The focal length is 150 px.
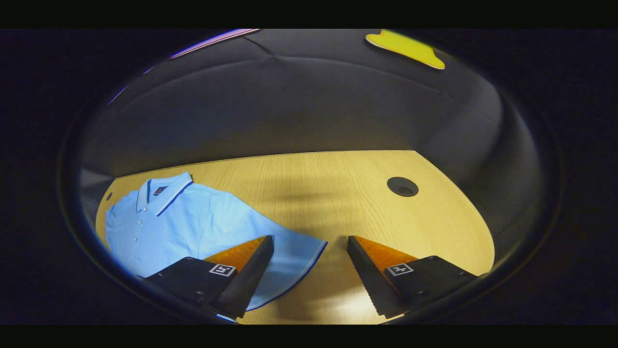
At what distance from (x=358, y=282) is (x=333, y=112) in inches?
11.06

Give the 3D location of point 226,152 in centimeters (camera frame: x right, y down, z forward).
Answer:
(-18.3, -8.2, 27.7)

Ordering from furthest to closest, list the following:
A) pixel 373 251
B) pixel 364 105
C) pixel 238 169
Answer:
1. pixel 238 169
2. pixel 364 105
3. pixel 373 251

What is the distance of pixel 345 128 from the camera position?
259mm

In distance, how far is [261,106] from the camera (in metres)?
0.193

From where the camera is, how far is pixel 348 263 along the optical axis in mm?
128

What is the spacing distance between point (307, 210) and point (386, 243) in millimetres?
111

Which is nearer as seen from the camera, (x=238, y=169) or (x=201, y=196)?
(x=201, y=196)

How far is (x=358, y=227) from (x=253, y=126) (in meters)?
0.248

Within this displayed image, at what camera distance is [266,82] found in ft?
0.505

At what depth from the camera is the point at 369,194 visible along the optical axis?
20.1 centimetres

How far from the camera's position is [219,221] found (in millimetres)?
167

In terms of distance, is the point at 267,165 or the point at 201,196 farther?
the point at 267,165

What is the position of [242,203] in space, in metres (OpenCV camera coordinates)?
(-0.095, 0.028, 0.191)

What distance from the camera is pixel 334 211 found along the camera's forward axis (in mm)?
183

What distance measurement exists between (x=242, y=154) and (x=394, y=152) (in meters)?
0.361

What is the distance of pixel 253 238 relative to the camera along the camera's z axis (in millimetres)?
153
